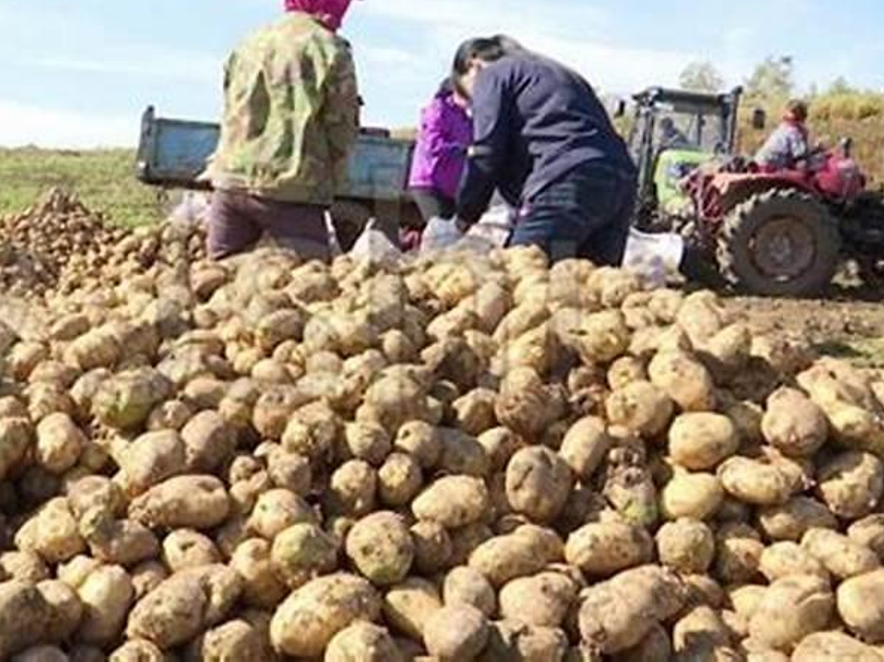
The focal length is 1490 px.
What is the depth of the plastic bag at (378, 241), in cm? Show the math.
Edges: (366, 222), (397, 258)
Physical size ≈ 16.2 cm
Apparent size = sqrt((397 - 366)^2 + (258 - 222)^2) = 48 px
Depth = focal length * physical size / apparent size = 1490 * 16.2 / 48 = 502.9 cm
